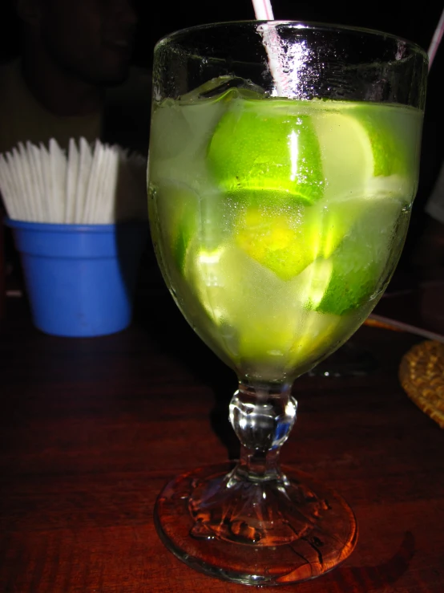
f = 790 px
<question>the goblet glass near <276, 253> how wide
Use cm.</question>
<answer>Around 7.4 cm across.</answer>
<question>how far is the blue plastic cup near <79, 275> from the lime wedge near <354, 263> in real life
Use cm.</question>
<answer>Best guess: 23.4 cm.</answer>
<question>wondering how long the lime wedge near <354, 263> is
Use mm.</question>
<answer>Best guess, 42 mm.</answer>
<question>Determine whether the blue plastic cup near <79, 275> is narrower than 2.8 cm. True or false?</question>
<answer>false</answer>
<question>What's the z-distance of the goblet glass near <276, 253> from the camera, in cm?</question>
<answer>It's about 23.8 cm away.</answer>
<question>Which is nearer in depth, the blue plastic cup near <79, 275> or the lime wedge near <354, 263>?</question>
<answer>The lime wedge is the nearer one.</answer>
